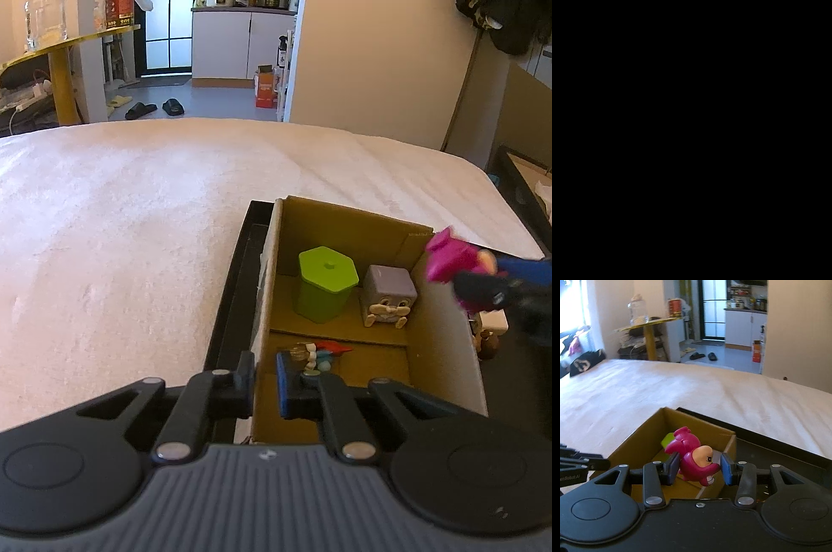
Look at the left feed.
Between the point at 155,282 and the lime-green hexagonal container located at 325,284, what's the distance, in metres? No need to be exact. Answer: 0.18 m
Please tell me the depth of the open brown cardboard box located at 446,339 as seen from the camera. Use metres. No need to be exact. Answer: 0.23 m
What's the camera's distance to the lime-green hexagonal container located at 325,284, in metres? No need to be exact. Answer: 0.27 m
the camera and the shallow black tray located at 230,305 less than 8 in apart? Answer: No
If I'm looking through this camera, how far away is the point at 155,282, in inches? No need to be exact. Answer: 13 in
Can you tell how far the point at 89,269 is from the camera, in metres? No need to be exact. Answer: 0.32 m
